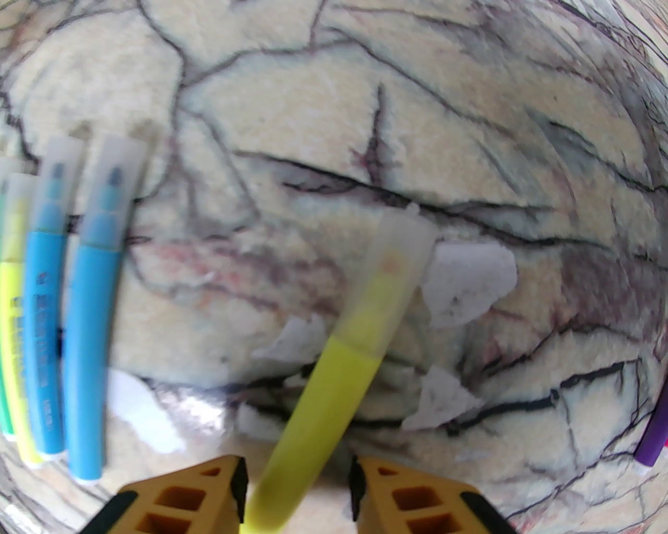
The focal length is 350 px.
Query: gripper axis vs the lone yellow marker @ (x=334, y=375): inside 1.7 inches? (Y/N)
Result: Y
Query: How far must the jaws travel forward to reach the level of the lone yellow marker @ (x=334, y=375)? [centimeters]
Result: Still 0.7 centimeters.
